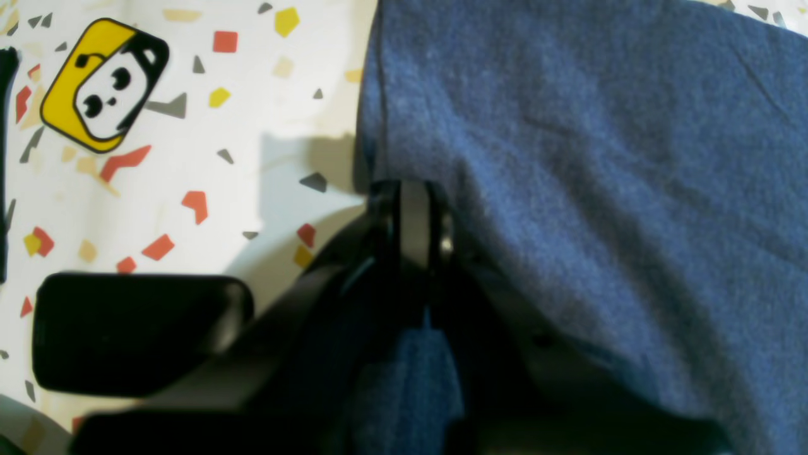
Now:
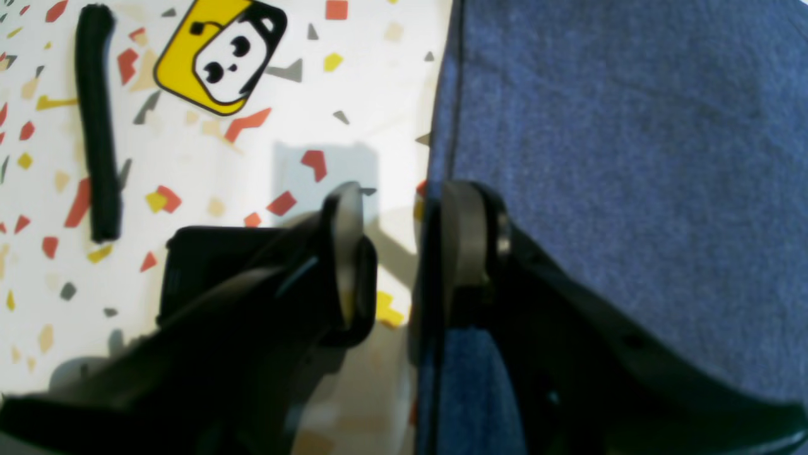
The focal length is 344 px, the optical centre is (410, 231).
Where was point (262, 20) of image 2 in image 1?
[144, 51]
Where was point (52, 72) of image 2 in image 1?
out of view
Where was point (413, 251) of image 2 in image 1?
hidden
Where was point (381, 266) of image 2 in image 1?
hidden
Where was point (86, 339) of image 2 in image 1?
out of view
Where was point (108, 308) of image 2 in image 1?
out of view
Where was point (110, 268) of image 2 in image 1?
out of view
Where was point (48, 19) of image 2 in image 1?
out of view
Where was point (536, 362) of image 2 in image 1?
on the gripper
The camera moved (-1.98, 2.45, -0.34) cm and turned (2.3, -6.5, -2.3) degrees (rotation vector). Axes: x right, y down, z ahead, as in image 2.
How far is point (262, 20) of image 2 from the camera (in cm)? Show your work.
Match in image 1: (144, 51)
Lens distortion: small
With the camera's turn undone = (144, 51) rotated by (-2.3, 6.5, 2.3) degrees = (212, 72)
Disparity in y = 72 - 20 = 52 px
Pixels from centre = 72 - 231 = -159 px
Depth = (focal length * move down - pixels from centre * move ahead) / disparity = (344 * 2.45 - (-159) * (-0.34)) / 52 = (842.8 - 54.06) / 52 = 788.74 / 52 = 15.2 cm
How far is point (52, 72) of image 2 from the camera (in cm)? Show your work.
Match in image 1: out of view, so can't triangulate
Depth ~ 15.1 cm
